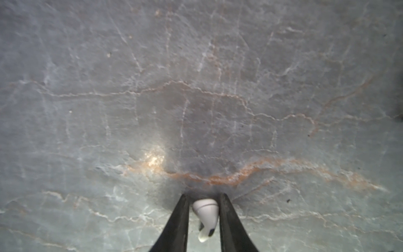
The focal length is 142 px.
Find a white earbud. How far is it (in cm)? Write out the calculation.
Position in the image: (206, 212)
Opposite edges: (204, 198), (211, 236)
Size in the image = sqrt((211 - 204)**2 + (236 - 198)**2) = 39 px
True size ~ 2.5 cm
Distance = focal length * true size / size in the image = 142 * 2.5 / 39 = 9.1 cm
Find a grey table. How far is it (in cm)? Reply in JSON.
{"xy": [196, 87], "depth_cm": 8.2}
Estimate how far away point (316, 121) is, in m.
0.086
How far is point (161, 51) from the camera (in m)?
0.078
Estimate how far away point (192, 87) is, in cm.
8.2
